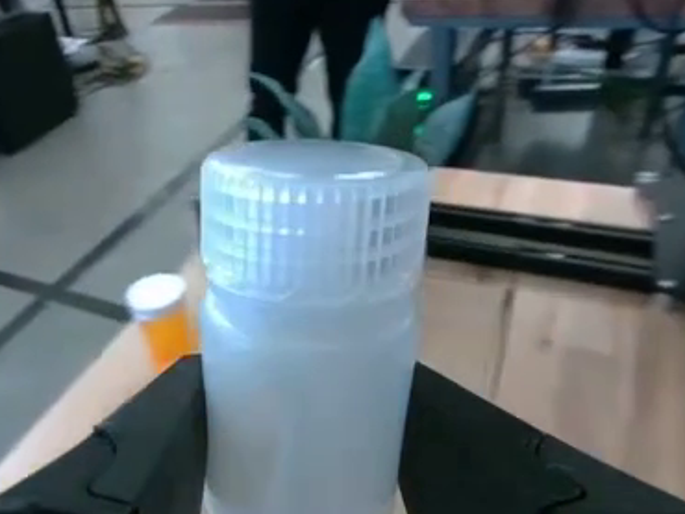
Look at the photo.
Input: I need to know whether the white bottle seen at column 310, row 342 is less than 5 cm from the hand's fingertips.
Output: Yes.
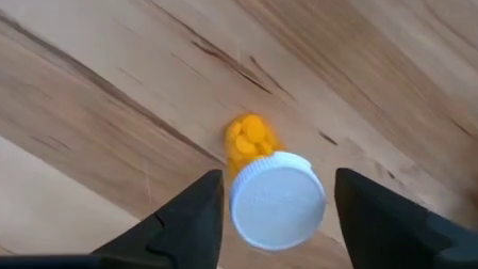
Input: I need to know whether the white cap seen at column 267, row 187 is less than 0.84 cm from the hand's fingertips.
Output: No.
